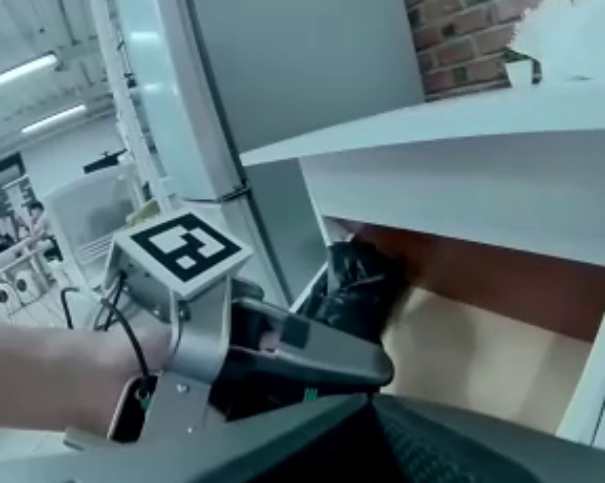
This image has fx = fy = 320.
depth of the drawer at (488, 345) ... 275mm
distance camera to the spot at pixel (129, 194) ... 1526mm
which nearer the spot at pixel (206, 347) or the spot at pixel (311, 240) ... The spot at pixel (206, 347)
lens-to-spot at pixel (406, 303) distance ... 391mm
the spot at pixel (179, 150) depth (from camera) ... 598mm
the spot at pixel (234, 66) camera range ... 489mm
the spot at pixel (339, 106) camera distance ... 597mm
